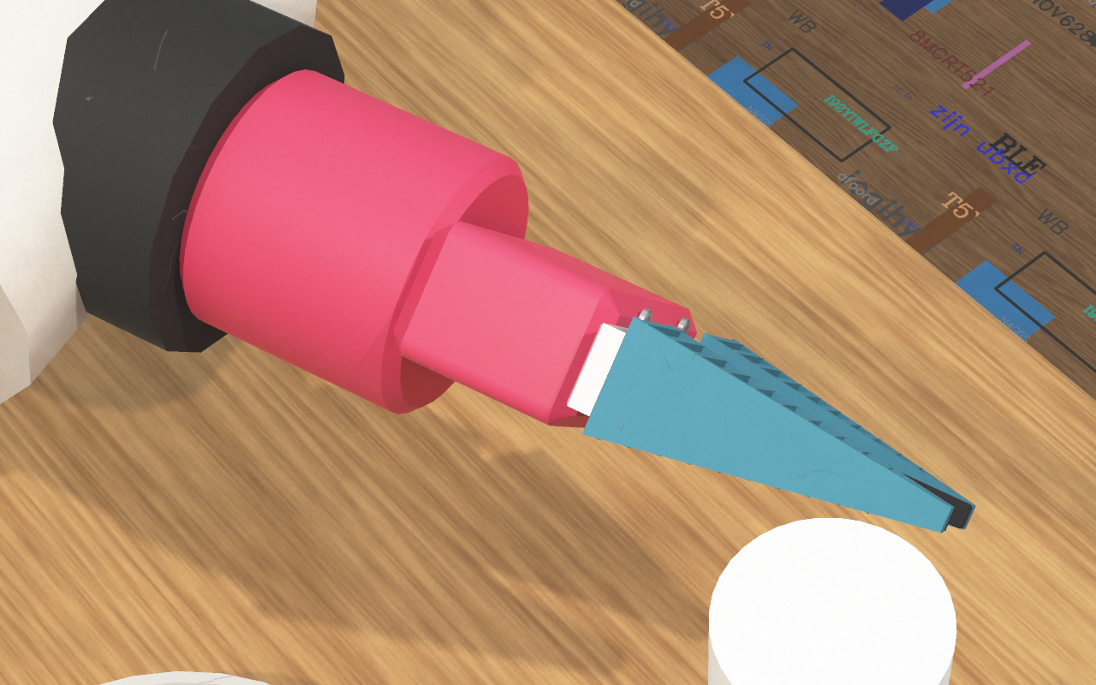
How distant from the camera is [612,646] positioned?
663mm

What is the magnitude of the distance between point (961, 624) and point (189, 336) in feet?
0.692

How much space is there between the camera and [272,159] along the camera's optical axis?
557 mm

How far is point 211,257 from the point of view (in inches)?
22.11

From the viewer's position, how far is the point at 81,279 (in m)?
0.572

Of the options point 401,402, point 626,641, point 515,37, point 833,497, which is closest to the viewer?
point 833,497

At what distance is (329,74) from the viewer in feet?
1.973

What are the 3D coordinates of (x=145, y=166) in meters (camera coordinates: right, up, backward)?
(-0.085, 0.037, -0.553)

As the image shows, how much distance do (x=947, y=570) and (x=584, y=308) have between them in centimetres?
18.5

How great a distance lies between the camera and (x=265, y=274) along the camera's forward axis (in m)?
0.557

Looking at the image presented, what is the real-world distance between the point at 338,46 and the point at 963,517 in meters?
0.307

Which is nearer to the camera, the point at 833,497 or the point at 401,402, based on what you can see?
the point at 833,497

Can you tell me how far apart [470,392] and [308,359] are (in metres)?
0.148

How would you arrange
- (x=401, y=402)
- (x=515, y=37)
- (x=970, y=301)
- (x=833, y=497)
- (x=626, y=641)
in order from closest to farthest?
(x=833, y=497)
(x=401, y=402)
(x=626, y=641)
(x=970, y=301)
(x=515, y=37)

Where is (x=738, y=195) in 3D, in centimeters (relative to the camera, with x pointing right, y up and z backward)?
(5.4, 4.2, -74.8)

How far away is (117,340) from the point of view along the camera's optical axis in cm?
72.6

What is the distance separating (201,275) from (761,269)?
21.4 centimetres

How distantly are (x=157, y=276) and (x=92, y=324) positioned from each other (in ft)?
0.563

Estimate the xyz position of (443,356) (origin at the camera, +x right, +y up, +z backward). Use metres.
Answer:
(-0.021, -0.003, -0.534)

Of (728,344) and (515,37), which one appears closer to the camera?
(728,344)

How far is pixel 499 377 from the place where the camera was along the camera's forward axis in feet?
1.740

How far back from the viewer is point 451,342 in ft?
1.751
